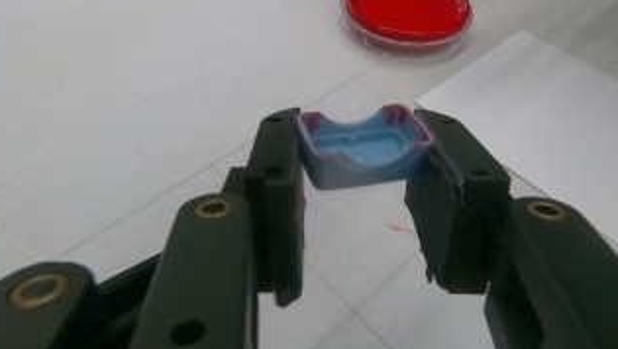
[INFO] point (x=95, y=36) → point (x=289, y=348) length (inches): 8.4
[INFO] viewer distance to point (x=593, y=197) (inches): 7.4
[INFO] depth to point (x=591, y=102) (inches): 8.9
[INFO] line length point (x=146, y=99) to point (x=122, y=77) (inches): 0.9
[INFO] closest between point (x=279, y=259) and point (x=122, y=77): point (x=279, y=259)
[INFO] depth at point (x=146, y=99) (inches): 8.8
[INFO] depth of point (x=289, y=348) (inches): 5.8
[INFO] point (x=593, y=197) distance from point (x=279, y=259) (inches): 6.7
